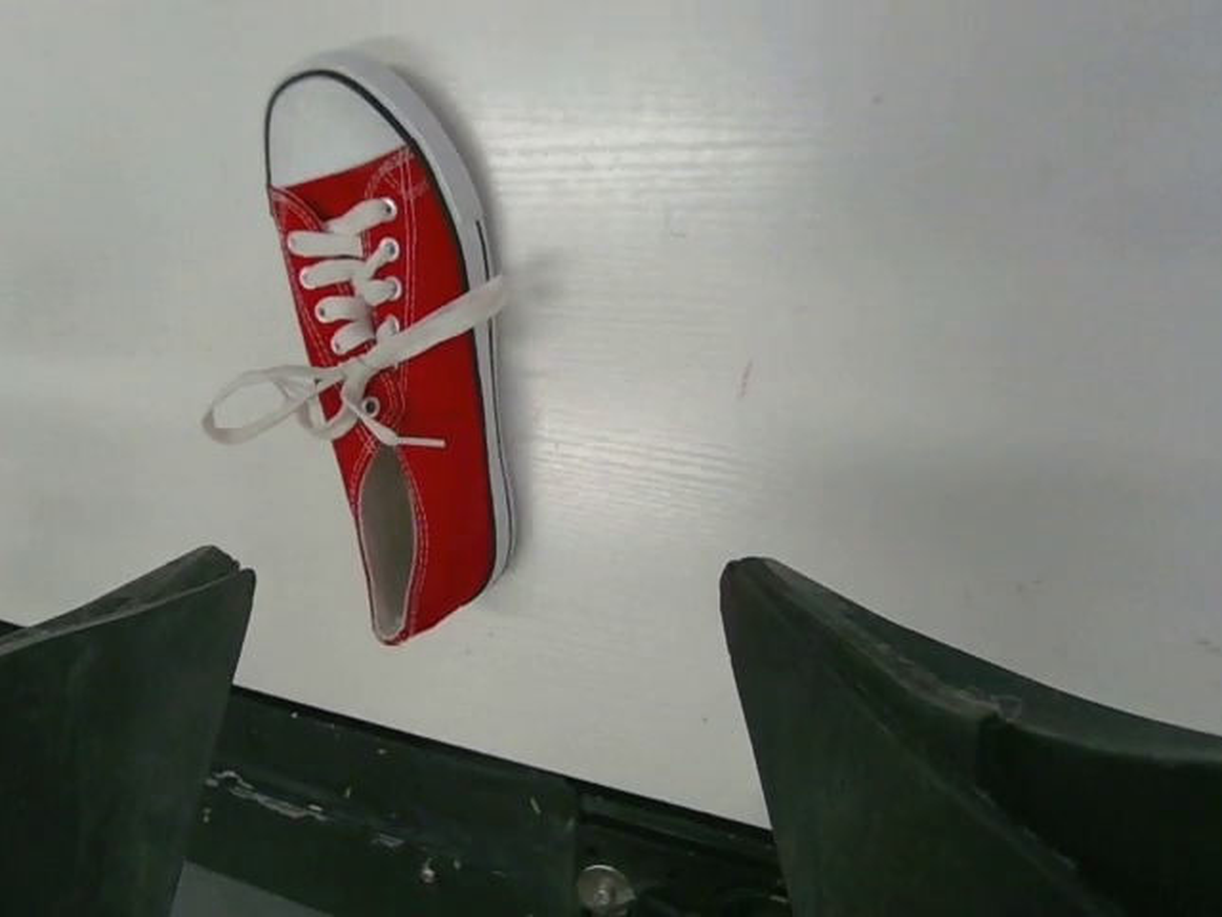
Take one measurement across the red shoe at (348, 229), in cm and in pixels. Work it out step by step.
Real span ~ 20.9 cm
Opposite edges: (342, 52), (360, 545)
Span in pixels = sqrt((360 - 342)**2 + (545 - 52)**2) = 493 px
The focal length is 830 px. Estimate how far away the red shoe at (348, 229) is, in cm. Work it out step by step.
Depth = focal length * real span / span in pixels = 830 * 20.9 / 493 = 35.2 cm
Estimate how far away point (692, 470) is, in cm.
36.9
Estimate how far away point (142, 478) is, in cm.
48.2
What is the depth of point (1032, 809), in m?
0.063
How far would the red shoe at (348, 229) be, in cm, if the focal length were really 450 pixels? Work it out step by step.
Depth = focal length * real span / span in pixels = 450 * 20.9 / 493 = 19.1 cm
